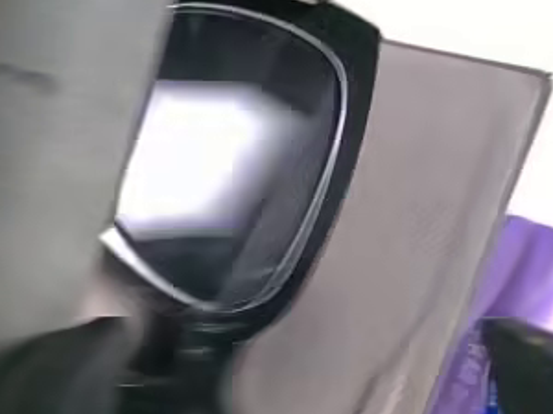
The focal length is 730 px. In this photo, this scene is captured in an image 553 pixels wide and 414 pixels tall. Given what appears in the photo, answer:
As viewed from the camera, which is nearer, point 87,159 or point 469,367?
point 87,159

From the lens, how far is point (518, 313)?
9.52 inches

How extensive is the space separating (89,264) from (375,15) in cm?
11.1

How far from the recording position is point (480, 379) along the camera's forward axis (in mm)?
243

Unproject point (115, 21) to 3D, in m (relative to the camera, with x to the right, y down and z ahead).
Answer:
(-0.024, -0.027, 0.108)

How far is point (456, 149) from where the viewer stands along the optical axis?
137 millimetres

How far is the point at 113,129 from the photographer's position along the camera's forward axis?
111mm

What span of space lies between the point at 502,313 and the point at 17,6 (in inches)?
7.41

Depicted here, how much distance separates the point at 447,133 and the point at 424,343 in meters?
0.04

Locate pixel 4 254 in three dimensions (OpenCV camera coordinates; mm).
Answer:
(-42, 7, 110)

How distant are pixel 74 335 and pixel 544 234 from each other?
18.0 centimetres

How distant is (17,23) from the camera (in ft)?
0.36

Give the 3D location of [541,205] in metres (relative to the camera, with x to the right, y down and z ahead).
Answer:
(0.105, 0.000, 0.300)

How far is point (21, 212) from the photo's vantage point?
0.11 m

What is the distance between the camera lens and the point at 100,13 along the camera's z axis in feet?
0.35

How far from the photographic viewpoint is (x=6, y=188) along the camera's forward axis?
110mm

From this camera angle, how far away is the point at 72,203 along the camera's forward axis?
110 millimetres

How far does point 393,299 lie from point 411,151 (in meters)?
0.03

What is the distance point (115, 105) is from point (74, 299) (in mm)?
31
